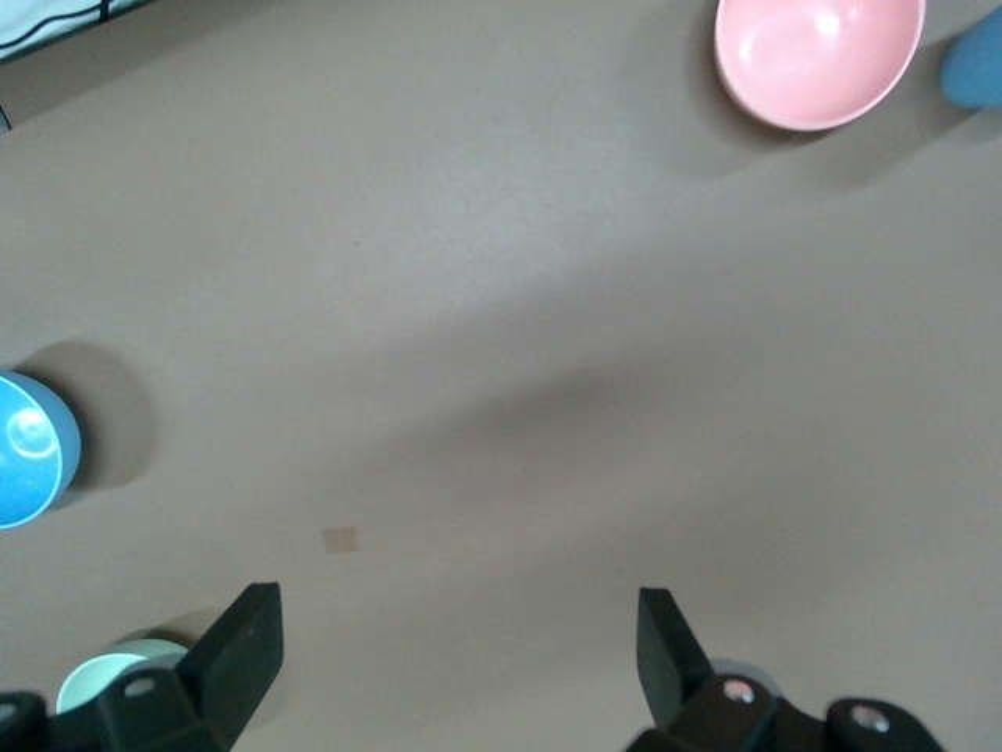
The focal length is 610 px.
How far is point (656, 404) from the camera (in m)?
0.512
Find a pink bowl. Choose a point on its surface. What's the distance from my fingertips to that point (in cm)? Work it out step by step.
Where the fingertips would meet: pixel (465, 599), depth ≈ 16.4 cm
Pink bowl: pixel (818, 57), depth ≈ 44.3 cm
Forward = object depth - fingertip depth = 44.3 - 16.4 = 27.9 cm
Right of the fingertips ≈ 24.2 cm
Down from the fingertips ≈ -29.7 cm
Total distance = √(forward² + right² + down²) = √(27.9² + 24.2² + (-29.7)²) = 47.4 cm
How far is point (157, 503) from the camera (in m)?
0.546
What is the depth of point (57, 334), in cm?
51.8
